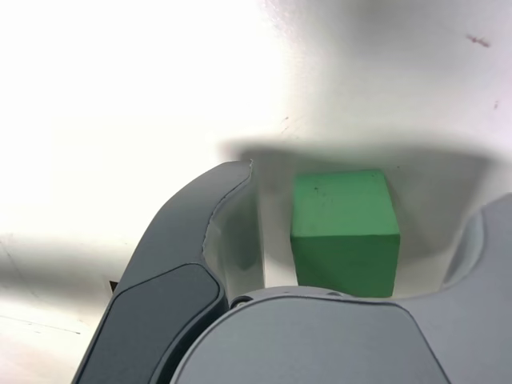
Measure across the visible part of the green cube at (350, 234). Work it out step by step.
Physical size ~ 3.8 cm
Opposite edges: (291, 234), (399, 234)
Size in pixels = 399 - 291 = 108 px
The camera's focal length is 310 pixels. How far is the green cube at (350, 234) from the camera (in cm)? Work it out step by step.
Depth = focal length * physical size / size in pixels = 310 * 3.8 / 108 = 10.9 cm
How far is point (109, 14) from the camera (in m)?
0.116
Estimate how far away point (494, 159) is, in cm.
12.8
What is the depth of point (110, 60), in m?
0.127
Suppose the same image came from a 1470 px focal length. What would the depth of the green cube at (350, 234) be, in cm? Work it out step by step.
Depth = focal length * physical size / size in pixels = 1470 * 3.8 / 108 = 51.7 cm
